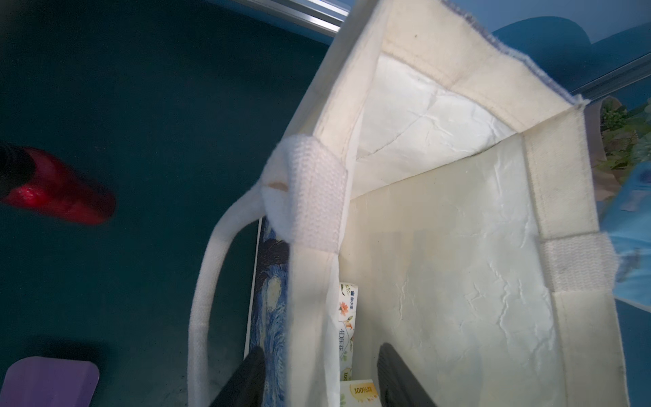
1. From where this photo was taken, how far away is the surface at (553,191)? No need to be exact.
16 cm
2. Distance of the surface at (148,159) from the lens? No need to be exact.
29 cm
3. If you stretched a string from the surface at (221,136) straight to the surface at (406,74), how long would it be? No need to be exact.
28 cm
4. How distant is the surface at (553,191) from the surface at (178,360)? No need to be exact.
40 cm
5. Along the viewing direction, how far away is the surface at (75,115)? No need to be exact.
27 cm
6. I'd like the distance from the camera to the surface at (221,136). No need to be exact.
33 cm
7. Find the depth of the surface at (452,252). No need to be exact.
23 cm
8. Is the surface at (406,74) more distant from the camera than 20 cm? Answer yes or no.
No
